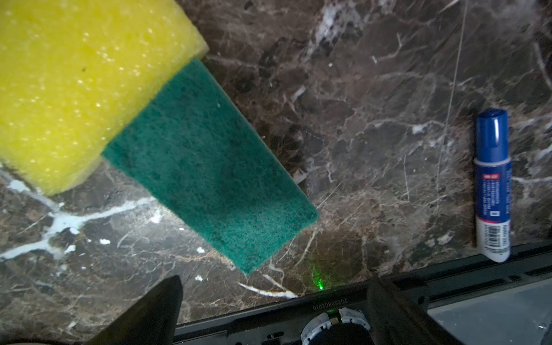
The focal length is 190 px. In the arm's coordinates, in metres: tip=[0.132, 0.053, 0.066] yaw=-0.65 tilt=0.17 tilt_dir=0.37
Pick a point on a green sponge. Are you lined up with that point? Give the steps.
Green sponge: pixel (209, 161)
Spot straight below the gripper: (265, 236)
Error right in the picture ≈ -0.033 m
Error up in the picture ≈ 0.050 m
Picture right, in the arm's axes = (cos(yaw), sin(yaw)) = (cos(-0.65), sin(-0.65)) = (0.796, -0.605)
Picture up, in the arm's axes = (-sin(yaw), cos(yaw)) = (0.605, 0.796)
Move = error right × picture right + error up × picture up = -0.033 × (0.796, -0.605) + 0.050 × (0.605, 0.796) = (0.004, 0.060) m
Goal = tip + move = (0.132, 0.053) + (0.004, 0.060) = (0.136, 0.113) m
Length of the move = √(0.004² + 0.060²) = 0.060 m
Lined up (within 0.02 m)? 0.060 ≥ 0.02, so no
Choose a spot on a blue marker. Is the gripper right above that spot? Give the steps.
Blue marker: pixel (492, 184)
Spot straight below the gripper: (265, 236)
Error right in the picture ≈ 0.174 m
Error up in the picture ≈ 0.027 m
Picture right, in the arm's axes = (cos(yaw), sin(yaw)) = (cos(-0.65), sin(-0.65)) = (0.796, -0.605)
Picture up, in the arm's axes = (-sin(yaw), cos(yaw)) = (0.605, 0.796)
Move = error right × picture right + error up × picture up = 0.174 × (0.796, -0.605) + 0.027 × (0.605, 0.796) = (0.155, -0.084) m
Goal = tip + move = (0.132, 0.053) + (0.155, -0.084) = (0.287, -0.031) m
Length of the move = √(0.155² + (-0.084)²) = 0.176 m
Lined up (within 0.02 m)? 0.176 ≥ 0.02, so no
